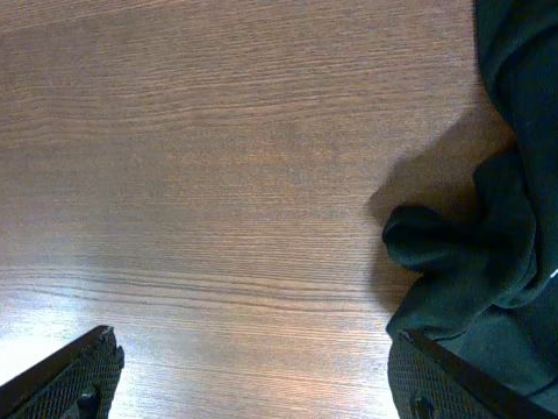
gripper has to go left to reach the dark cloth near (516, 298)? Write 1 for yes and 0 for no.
0
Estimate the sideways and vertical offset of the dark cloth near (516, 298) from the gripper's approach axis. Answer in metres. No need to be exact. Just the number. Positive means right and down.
0.16, 0.08
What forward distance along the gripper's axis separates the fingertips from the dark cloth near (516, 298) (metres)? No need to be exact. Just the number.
0.12
